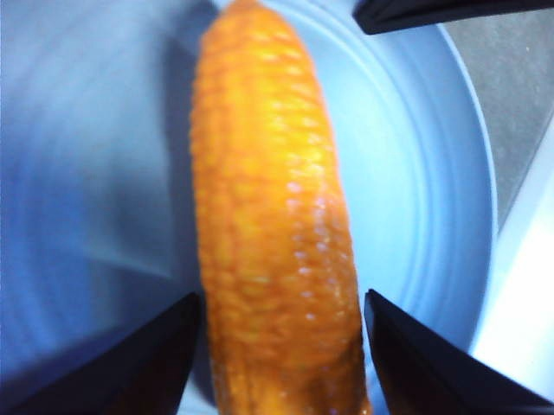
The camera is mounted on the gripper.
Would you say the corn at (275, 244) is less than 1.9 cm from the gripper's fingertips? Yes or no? no
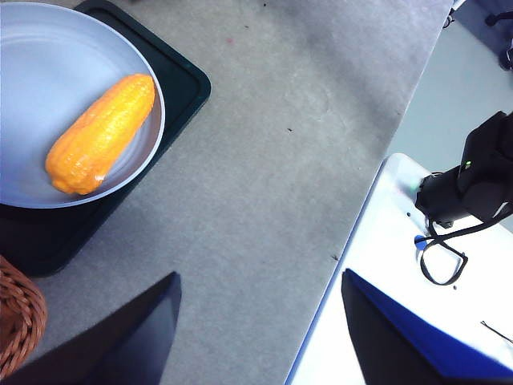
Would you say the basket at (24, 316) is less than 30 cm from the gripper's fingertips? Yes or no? yes
